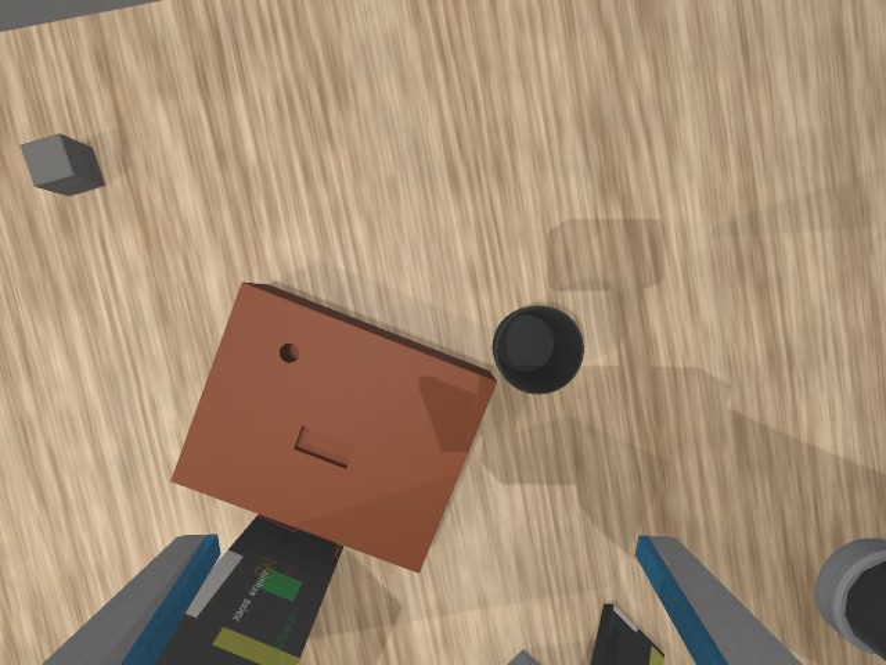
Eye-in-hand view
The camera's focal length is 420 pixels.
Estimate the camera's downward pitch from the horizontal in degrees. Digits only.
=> 86
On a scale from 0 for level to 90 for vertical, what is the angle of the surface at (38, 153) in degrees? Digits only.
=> 0
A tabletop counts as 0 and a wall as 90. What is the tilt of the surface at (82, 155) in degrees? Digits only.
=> 90
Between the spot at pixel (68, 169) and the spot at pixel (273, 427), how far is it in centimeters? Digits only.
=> 23.4
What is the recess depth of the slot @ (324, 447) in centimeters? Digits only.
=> 0.6
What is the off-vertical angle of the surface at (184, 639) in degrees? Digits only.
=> 0
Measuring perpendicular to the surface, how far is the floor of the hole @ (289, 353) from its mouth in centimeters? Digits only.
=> 1.9
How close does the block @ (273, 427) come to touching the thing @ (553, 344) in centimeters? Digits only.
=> 0.5
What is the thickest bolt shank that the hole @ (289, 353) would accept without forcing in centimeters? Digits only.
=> 1.4
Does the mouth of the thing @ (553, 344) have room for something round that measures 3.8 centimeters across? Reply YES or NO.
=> YES.
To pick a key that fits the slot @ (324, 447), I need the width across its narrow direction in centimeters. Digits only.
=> 1.8
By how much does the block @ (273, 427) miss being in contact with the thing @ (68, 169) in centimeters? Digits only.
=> 14.6
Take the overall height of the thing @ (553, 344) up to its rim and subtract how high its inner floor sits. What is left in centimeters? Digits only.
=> 4.8
